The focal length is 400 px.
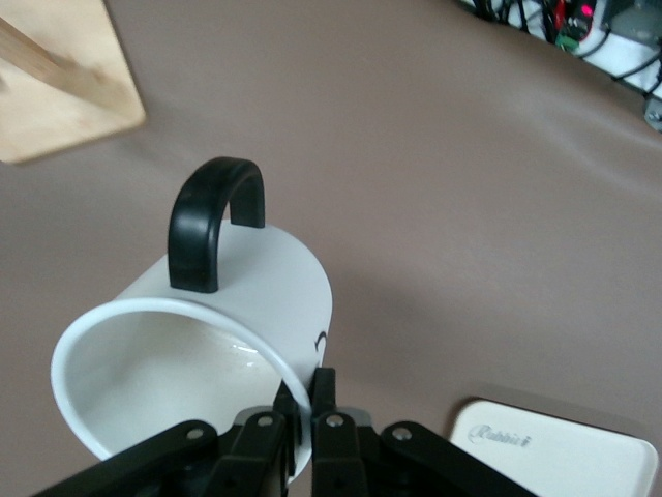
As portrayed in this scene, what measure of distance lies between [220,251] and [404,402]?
1.404 ft

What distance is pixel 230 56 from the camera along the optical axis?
456mm

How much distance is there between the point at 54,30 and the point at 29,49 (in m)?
0.070

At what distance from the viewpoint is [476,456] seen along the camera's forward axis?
1.739 feet

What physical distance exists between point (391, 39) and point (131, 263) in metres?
0.404

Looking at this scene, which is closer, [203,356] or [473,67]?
[203,356]

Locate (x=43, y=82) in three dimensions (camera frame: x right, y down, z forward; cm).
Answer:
(-30.9, -18.1, 42.3)

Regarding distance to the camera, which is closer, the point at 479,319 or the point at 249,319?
the point at 249,319

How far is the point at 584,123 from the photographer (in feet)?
1.699

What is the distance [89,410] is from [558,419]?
22.79 inches

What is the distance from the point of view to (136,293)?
0.133 metres

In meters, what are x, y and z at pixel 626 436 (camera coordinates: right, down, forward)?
(0.409, 0.257, 0.557)

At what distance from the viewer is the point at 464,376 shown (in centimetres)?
52.2

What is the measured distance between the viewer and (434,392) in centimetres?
51.8

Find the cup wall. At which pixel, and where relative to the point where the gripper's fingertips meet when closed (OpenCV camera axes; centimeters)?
[248,300], offset (-1.9, -4.6, -2.7)

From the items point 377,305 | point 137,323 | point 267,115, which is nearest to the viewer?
point 137,323

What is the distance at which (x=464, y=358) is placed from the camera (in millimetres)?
520

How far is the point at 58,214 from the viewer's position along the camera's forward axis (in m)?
0.445
